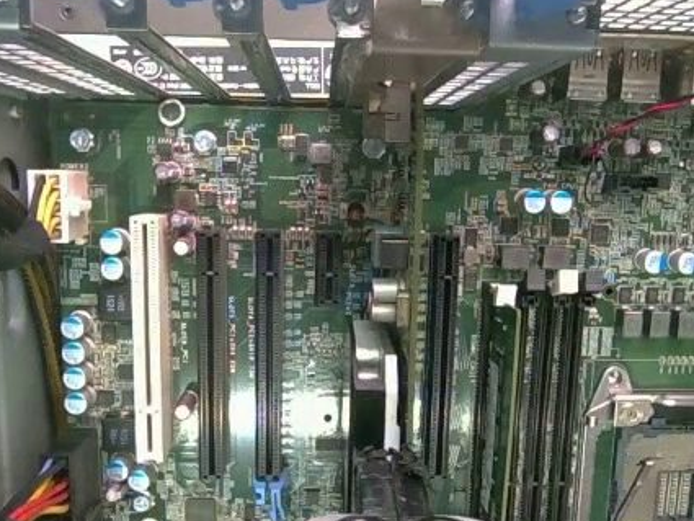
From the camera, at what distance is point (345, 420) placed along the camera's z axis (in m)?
0.237

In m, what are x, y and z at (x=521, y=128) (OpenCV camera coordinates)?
(0.062, -0.046, 0.226)

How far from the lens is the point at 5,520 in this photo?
0.614 feet

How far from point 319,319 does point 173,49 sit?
12.0cm

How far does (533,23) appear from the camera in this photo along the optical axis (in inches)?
4.56

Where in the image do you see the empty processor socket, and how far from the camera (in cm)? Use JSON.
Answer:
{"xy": [675, 474], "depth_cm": 24.2}

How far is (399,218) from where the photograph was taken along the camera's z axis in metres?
0.227

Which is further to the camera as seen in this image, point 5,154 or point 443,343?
point 443,343

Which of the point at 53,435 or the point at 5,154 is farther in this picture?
the point at 53,435

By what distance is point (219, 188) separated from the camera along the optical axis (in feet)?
0.739

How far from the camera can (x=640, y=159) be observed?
0.747 ft

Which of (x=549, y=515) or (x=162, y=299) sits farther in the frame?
(x=549, y=515)

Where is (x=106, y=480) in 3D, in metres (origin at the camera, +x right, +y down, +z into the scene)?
(-0.087, 0.080, 0.231)

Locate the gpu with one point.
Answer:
(381, 369)

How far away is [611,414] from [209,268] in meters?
0.158

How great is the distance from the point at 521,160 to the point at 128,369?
0.159 meters

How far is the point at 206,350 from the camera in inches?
9.03

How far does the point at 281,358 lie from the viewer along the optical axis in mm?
232
